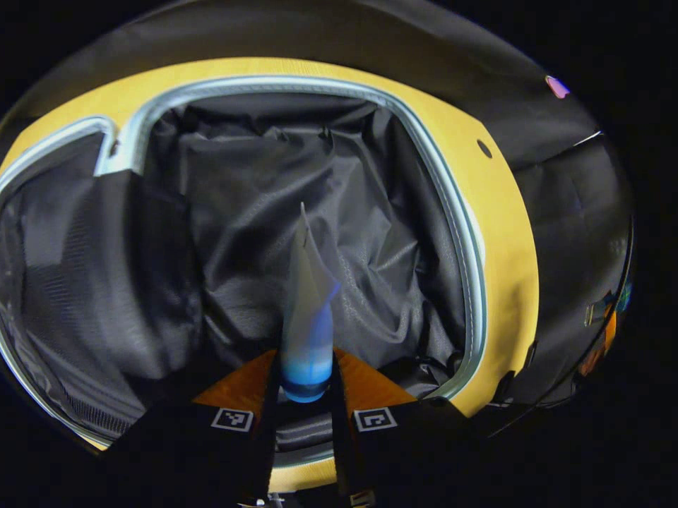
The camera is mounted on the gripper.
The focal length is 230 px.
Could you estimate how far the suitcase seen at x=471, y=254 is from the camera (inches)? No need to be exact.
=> Roughly 6 inches.
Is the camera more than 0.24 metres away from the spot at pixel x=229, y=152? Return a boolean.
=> False
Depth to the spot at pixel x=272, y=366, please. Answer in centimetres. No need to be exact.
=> 11 centimetres or so.
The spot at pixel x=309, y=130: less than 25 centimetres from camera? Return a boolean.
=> True
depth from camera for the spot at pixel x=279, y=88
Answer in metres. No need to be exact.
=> Approximately 0.14 metres.
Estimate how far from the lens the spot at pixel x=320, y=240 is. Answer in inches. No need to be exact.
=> 7 inches.
